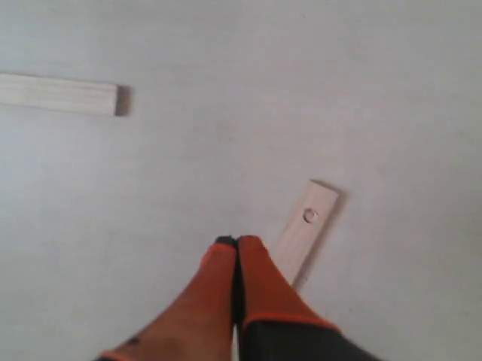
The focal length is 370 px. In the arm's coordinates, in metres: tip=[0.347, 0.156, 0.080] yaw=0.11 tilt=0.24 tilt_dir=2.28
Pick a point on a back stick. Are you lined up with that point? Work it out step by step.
Back stick: pixel (59, 93)
Where the gripper would land: (259, 196)
Error right in the image: about -0.115 m
Error up in the image: about 0.056 m
Image right, in the arm's axes = (cos(yaw), sin(yaw)) = (cos(0.11), sin(0.11)) = (0.994, 0.110)
Image up, in the arm's axes = (-sin(yaw), cos(yaw)) = (-0.110, 0.994)
Move = error right * image right + error up * image up = -0.115 * (0.994, 0.110) + 0.056 * (-0.110, 0.994) = (-0.120, 0.043) m
New position = tip + move = (0.347, 0.156) + (-0.120, 0.043) = (0.227, 0.199) m
Length of the move = sqrt((-0.120)^2 + 0.043^2) = 0.127 m
Lined up (within 0.02 m)? 0.127 >= 0.02, so no
